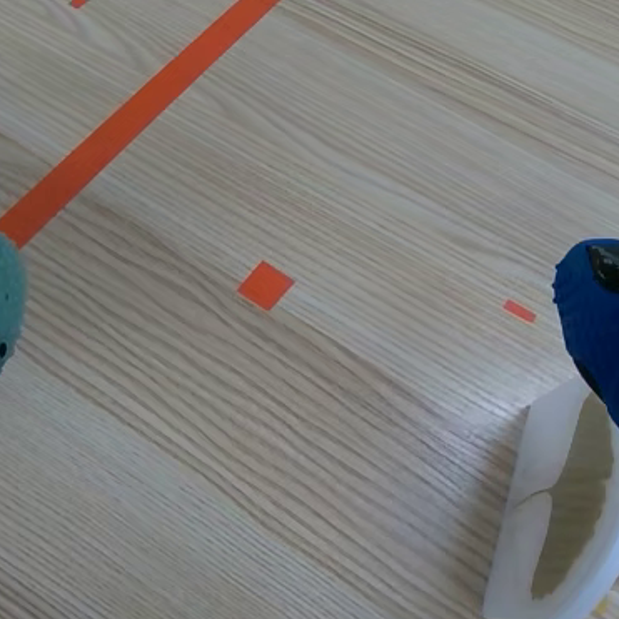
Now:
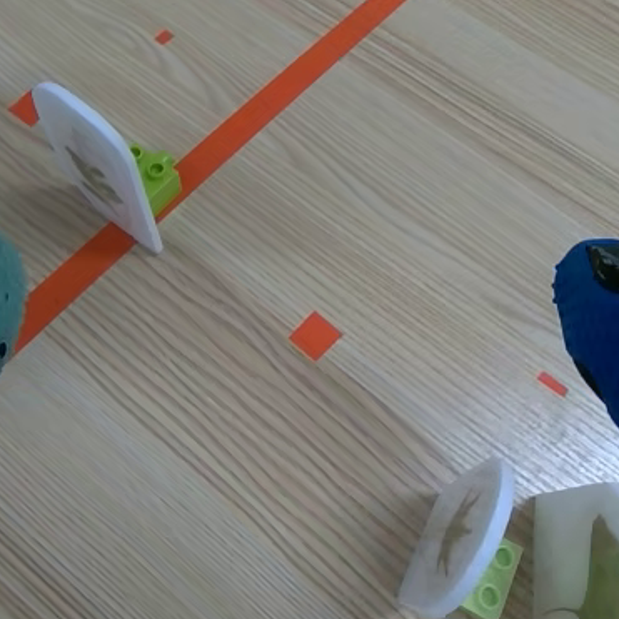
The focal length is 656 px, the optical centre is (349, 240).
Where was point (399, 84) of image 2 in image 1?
[331, 32]
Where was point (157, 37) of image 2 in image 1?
[71, 1]
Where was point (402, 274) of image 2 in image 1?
[352, 216]
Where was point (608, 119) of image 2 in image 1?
[545, 52]
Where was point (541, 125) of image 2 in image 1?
[480, 62]
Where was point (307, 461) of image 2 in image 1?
[268, 415]
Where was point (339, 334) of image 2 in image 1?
[291, 281]
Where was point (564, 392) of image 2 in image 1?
[533, 318]
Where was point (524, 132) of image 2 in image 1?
[463, 70]
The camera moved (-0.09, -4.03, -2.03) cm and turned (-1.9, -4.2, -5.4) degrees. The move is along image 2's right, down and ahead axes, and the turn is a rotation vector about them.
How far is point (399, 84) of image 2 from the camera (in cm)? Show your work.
In image 1: (331, 32)
Lens distortion: small
With the camera's turn undone = (331, 32) rotated by (1.9, 4.2, 5.4) degrees = (400, 9)
Shift in y = 9 - 84 = -75 px
Pixels from centre = 9 - 240 = -231 px
Depth = (focal length * move down - pixels from centre * move ahead) / shift = (656 * (-4.03) - (-231) * (-2.03)) / (-75) = (-2643.68 - 468.93) / (-75) = -3112.61 / (-75) = 41.5 cm
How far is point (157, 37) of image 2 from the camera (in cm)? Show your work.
In image 1: (71, 1)
Lens distortion: small
With the camera's turn undone = (71, 1) rotated by (1.9, 4.2, 5.4) degrees = (147, -40)
Shift in y = -40 - 37 = -77 px
Pixels from centre = -40 - 240 = -280 px
Depth = (focal length * move down - pixels from centre * move ahead) / shift = (656 * (-4.03) - (-280) * (-2.03)) / (-77) = (-2643.68 - 568.4) / (-77) = -3212.08 / (-77) = 41.7 cm
